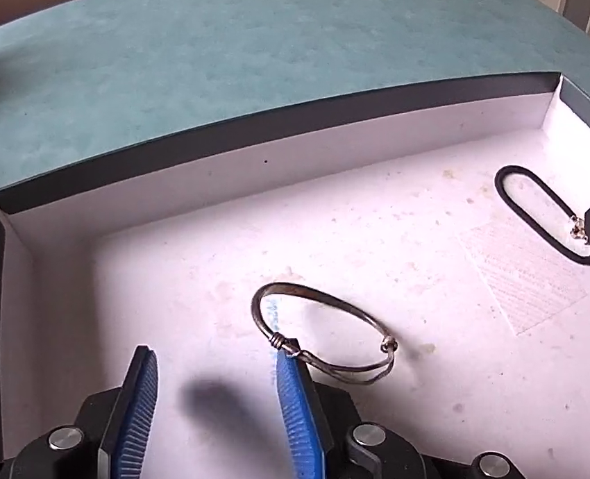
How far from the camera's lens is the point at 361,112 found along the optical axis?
0.170 metres

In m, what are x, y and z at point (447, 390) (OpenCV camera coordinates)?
(0.053, 0.049, 0.131)

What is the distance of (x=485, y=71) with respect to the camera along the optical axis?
267 mm

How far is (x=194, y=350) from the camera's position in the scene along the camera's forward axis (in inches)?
5.37

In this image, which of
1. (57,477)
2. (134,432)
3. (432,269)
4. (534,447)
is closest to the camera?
(57,477)

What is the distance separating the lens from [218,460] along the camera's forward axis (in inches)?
4.51

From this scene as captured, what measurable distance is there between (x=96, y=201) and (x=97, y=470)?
0.357ft

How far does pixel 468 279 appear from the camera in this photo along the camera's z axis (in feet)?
0.519

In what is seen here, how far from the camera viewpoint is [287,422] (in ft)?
0.340

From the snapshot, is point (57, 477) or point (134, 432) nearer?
point (57, 477)

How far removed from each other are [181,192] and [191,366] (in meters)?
0.069

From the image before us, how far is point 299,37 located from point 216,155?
0.166 metres

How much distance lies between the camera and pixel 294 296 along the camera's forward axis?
0.151m

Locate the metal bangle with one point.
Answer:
(320, 338)

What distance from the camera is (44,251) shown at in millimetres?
153

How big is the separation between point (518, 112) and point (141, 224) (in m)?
0.204

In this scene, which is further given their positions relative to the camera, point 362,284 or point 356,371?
point 362,284

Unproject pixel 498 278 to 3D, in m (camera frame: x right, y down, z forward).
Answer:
(0.083, 0.015, 0.159)
